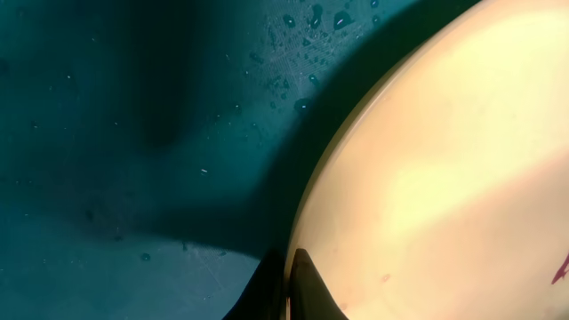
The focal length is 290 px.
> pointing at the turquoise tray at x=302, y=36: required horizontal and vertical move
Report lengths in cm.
0.5 right / 6.8 up
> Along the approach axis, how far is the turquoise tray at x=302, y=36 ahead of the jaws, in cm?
1.3
